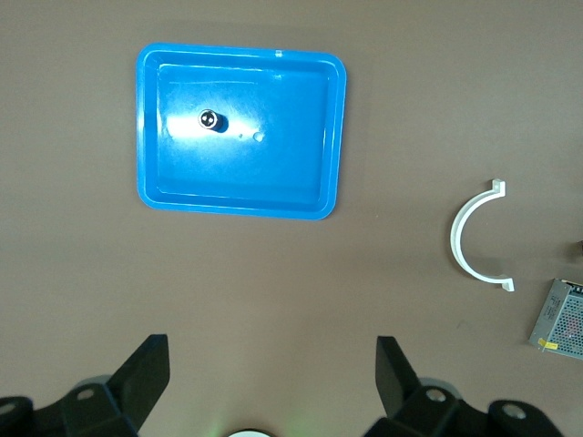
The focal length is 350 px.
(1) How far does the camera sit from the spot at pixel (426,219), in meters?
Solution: 0.615 meters
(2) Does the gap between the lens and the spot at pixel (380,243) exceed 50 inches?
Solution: Nope
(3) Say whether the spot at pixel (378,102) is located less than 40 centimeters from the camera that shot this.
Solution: Nope
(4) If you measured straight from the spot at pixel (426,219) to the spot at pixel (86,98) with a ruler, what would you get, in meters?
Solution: 0.616 meters
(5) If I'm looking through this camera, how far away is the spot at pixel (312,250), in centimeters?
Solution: 62.8 centimeters
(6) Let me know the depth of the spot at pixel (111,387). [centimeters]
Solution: 11.5 centimeters
